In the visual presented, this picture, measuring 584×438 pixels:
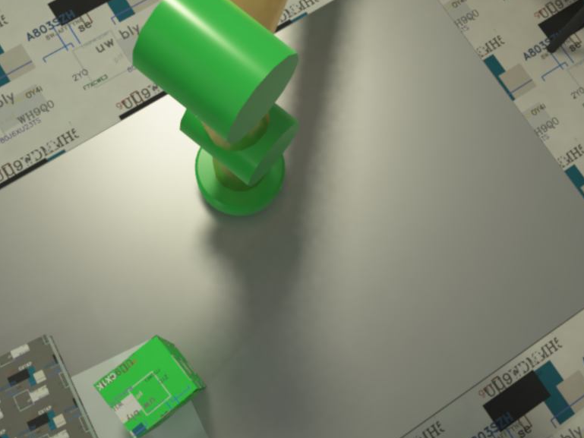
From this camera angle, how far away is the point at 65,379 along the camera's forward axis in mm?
848

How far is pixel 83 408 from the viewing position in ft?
2.850

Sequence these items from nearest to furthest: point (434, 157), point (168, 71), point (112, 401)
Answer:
point (168, 71) < point (112, 401) < point (434, 157)

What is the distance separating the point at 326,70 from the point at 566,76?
1.235 meters

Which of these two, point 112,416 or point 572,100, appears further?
point 572,100

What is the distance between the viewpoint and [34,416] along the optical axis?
32.95 inches

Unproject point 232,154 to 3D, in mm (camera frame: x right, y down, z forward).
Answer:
(-60, -66, 738)

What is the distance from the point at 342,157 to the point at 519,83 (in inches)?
46.63

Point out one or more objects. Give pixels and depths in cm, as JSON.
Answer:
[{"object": "box", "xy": [149, 386], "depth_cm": 69.1}]

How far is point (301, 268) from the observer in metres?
0.925

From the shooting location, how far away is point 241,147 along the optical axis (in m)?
0.718

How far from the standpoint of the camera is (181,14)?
0.522 metres

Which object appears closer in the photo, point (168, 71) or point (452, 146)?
point (168, 71)

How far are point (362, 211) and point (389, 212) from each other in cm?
3.6

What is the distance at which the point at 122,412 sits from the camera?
0.684 m

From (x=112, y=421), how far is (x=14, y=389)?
11.9 cm

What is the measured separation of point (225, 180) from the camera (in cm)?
87.3

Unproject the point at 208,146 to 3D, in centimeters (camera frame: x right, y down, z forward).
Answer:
(-8.6, -7.5, 75.0)
